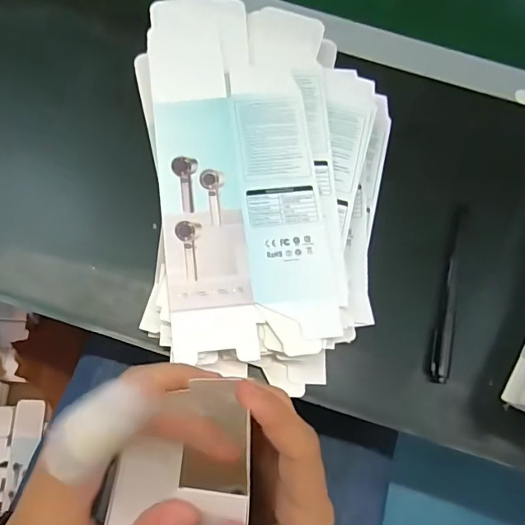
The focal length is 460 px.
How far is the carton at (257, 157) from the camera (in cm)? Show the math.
Opposite edges: (208, 0), (242, 356)
Physical size across the view ≈ 27.0 cm
Size in the image = sqrt((242 - 208)^2 + (356 - 0)^2) = 358 px
Depth = focal length * physical size / size in the image = 460 * 27.0 / 358 = 34.7 cm
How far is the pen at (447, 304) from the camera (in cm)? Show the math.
Opposite edges: (461, 205), (438, 382)
Physical size across the view ≈ 14.1 cm
Size in the image = sqrt((461 - 438)^2 + (382 - 205)^2) = 178 px
Depth = focal length * physical size / size in the image = 460 * 14.1 / 178 = 36.4 cm
